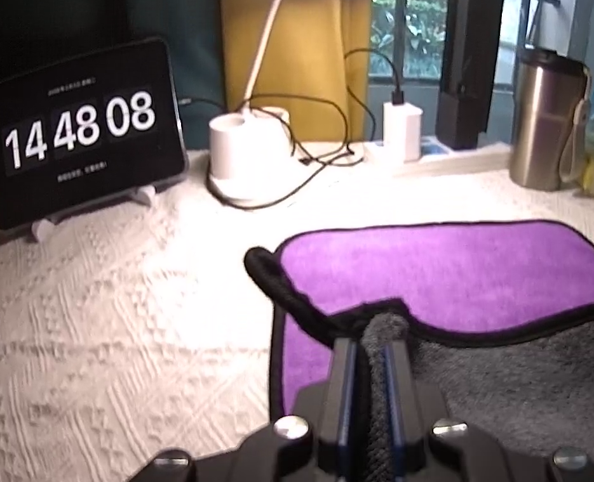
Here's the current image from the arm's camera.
(1) what is distance of pixel (190, 321) to the camera
I need it in meters.
Solution: 0.27 metres
(2) How far is pixel (100, 277) from where the picture was taken? I need it in meters.
Solution: 0.31 metres
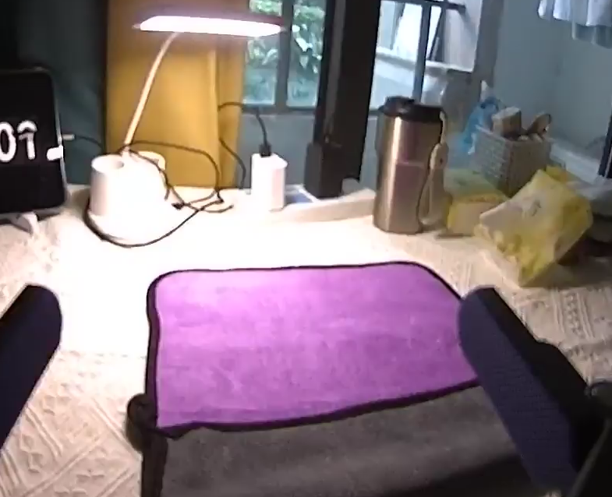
(3) what is distance of pixel (358, 372) to the camera
I need it in meters.
Solution: 0.37 metres
(4) How far is pixel (542, 223) from where the picture was taken? I need it in meters.
Solution: 0.49 metres
